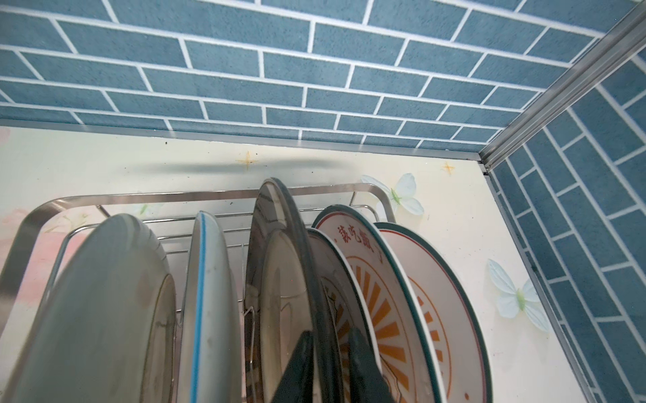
<question>Can you tell me which is farther away, the blue-rimmed plate near (206, 279) or the point at (474, 48)?</question>
<answer>the point at (474, 48)</answer>
<question>Can you tell me which is farther away, the point at (78, 154) or the point at (86, 27)?</question>
<answer>the point at (78, 154)</answer>
<question>Checking: how far is the point at (186, 110) from my camera right now?</question>
<answer>357 mm</answer>
<question>What's the distance between the point at (186, 110) and the blue-rimmed plate near (206, 279)?</question>
<answer>362 mm</answer>
<question>Please verify whether the lens is less than 600 mm from the point at (139, 90).</question>
<answer>yes</answer>
<question>What is the depth value of the point at (234, 159)?</question>
<answer>366 mm</answer>
<question>The point at (310, 95) from the point at (86, 27), distance?</question>
<answer>265 mm</answer>
